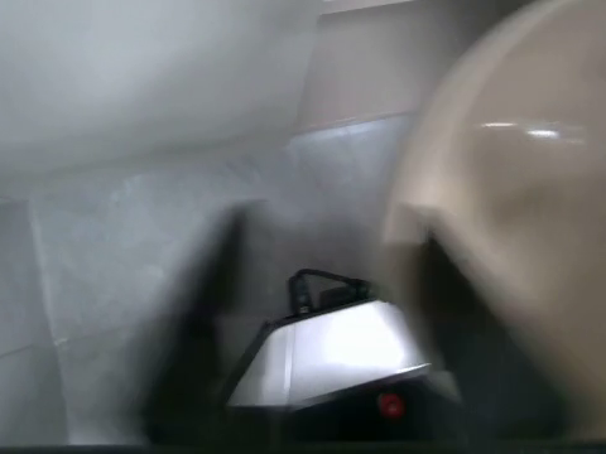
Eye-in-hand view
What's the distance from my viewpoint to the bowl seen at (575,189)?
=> The camera is separated from the bowl seen at (575,189) by 15.7 cm.
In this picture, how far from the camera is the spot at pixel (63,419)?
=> The range from the camera to the spot at pixel (63,419) is 62.5 cm.
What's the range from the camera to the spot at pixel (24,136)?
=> The camera depth at the spot at pixel (24,136) is 37.2 cm.
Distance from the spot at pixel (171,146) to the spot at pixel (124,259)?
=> The distance from the spot at pixel (124,259) to the spot at pixel (171,146) is 25.5 cm.
